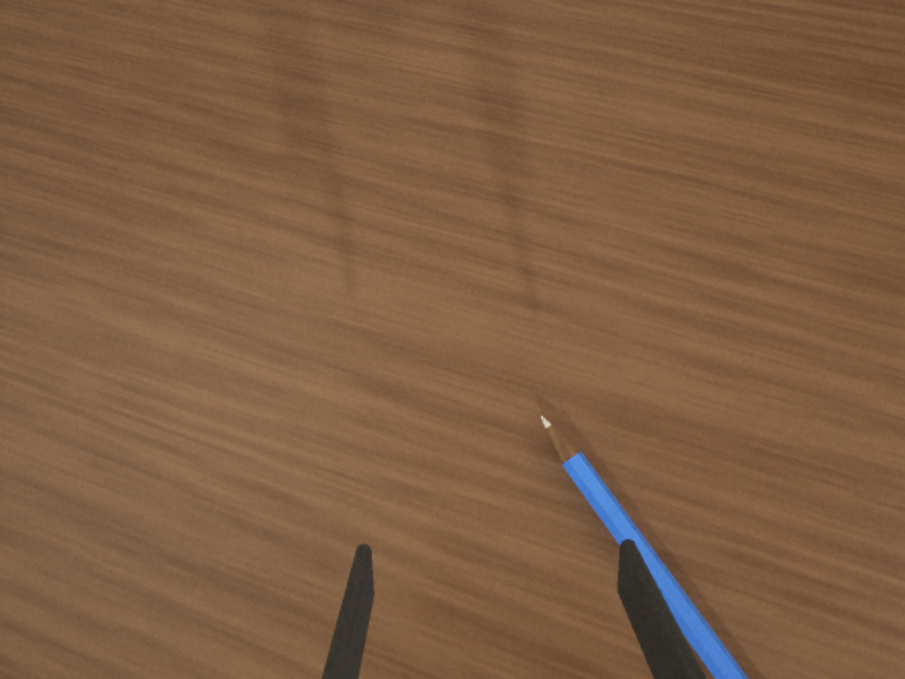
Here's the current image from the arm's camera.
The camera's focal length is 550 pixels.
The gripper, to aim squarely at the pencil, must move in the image down.
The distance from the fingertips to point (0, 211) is 279 mm.
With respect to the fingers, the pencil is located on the right.
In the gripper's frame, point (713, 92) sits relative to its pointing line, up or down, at 144 mm up.
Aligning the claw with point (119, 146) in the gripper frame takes 174 mm to the left and 120 mm up.
